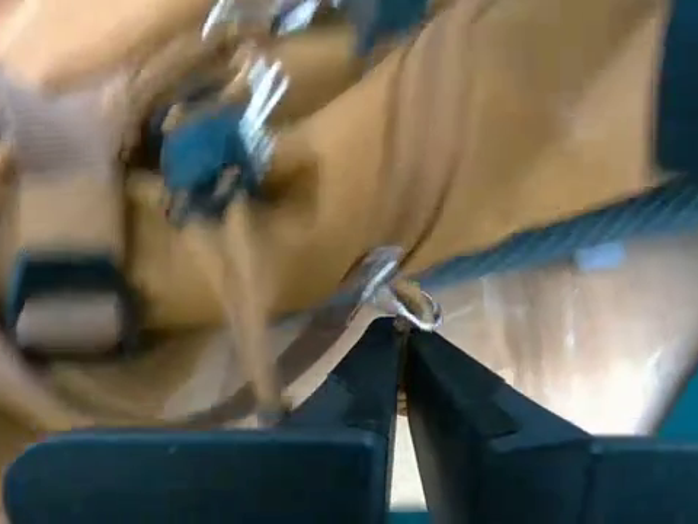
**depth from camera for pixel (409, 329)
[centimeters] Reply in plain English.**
About 9.9 centimeters from the camera.

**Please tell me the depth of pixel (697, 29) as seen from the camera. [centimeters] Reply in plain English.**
Looks like 8.8 centimeters.

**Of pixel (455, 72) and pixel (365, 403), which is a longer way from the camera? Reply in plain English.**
Probably pixel (455, 72).

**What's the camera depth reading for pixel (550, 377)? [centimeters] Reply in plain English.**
Around 18.3 centimeters.

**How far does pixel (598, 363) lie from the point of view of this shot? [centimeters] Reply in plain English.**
Depth: 18.5 centimeters.

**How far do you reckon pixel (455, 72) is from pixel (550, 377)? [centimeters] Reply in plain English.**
roughly 12.4 centimeters

